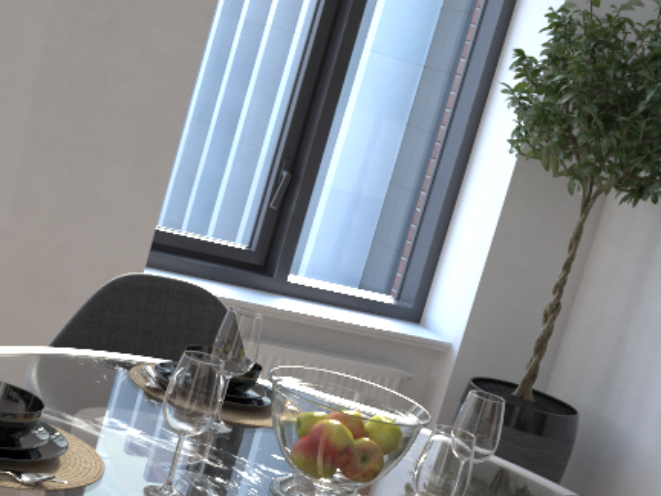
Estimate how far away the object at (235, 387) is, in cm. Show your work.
Edge pixels: (155, 365), (266, 388)
Actual size ≈ 22.8 cm
Size in the image = √((266 - 155)² + (388 - 365)²) = 113 px
Focal length ≈ 1360 px
Depth = focal length × actual size / size in the image = 1360 × 22.8 / 113 = 274.4 cm
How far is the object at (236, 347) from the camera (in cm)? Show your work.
Edge pixels: (246, 308), (227, 378)
Actual size ≈ 13.2 cm
Size in the image = √((246 - 227)² + (378 - 308)²) = 73 px
Depth = focal length × actual size / size in the image = 1360 × 13.2 / 73 = 245.9 cm
